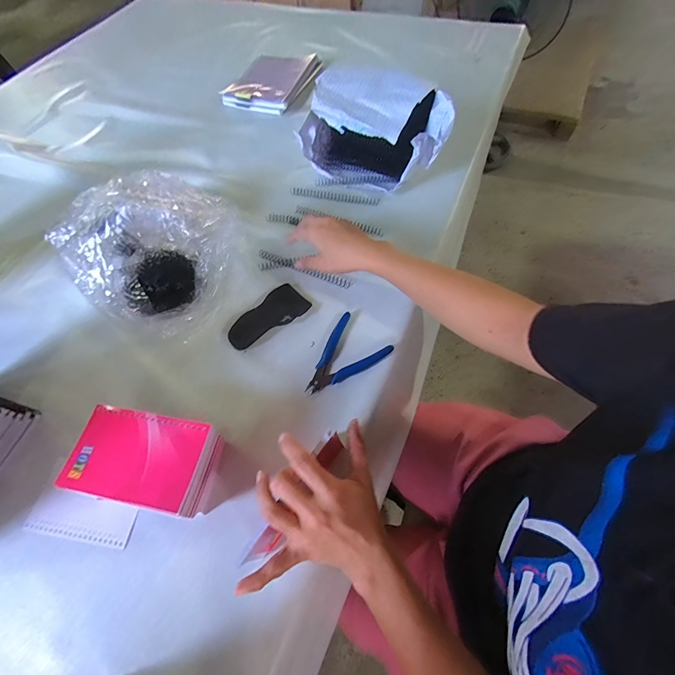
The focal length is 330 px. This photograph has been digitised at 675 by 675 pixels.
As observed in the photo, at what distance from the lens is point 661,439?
0.699 ft

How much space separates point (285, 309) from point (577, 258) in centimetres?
139.8

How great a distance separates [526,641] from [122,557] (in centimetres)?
38.4

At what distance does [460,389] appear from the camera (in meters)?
1.225

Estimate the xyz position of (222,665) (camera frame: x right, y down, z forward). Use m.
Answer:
(-0.107, 0.304, 0.309)

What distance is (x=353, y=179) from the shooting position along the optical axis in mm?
592

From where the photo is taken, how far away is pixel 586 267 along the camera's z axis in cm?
136.0

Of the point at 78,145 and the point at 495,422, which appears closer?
the point at 495,422

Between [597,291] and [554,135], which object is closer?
[597,291]

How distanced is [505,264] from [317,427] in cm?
130.5

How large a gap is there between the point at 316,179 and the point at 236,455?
1.568 ft

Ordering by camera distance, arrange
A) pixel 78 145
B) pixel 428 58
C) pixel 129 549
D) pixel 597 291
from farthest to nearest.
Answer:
pixel 597 291 → pixel 428 58 → pixel 78 145 → pixel 129 549

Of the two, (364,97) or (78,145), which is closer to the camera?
(364,97)

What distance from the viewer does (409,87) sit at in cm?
49.7

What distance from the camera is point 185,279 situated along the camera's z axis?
1.660 ft

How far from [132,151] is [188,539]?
2.405 feet

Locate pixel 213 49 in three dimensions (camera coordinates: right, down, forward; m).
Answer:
(-0.310, -0.718, 0.833)

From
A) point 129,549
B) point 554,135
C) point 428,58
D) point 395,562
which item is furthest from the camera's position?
point 554,135

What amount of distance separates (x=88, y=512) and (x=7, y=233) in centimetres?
61.7

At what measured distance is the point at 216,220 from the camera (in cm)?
47.4

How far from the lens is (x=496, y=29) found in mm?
775

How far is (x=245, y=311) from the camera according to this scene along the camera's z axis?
1.539 feet

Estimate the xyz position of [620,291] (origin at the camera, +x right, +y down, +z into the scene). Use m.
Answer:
(1.196, -0.195, 1.411)
